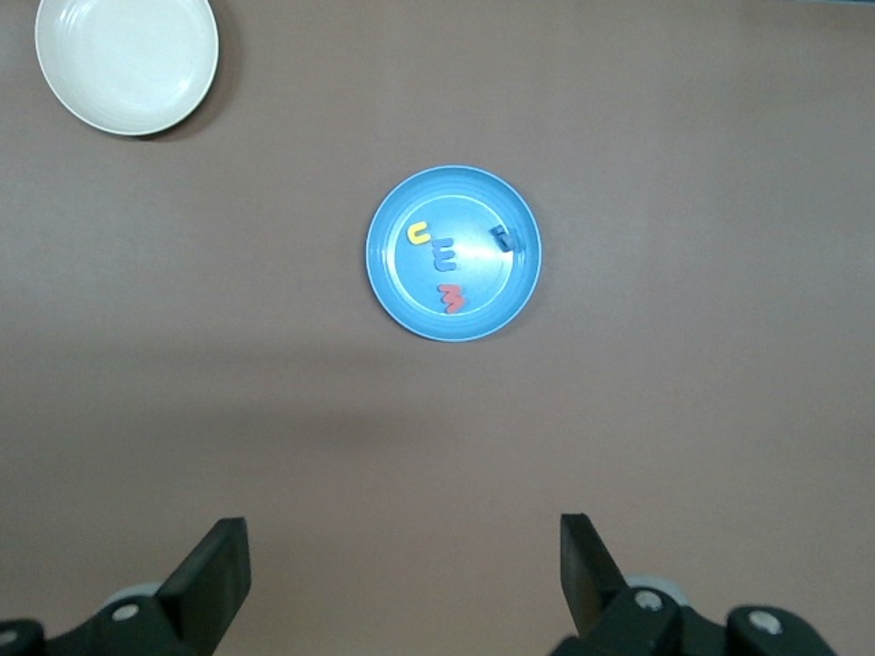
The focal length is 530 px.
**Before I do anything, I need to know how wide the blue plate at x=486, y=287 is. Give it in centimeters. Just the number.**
19.8

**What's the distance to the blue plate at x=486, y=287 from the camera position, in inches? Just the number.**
24.2

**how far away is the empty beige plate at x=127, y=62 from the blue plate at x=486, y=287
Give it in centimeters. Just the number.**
48.1

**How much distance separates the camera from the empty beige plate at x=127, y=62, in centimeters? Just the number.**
59.4

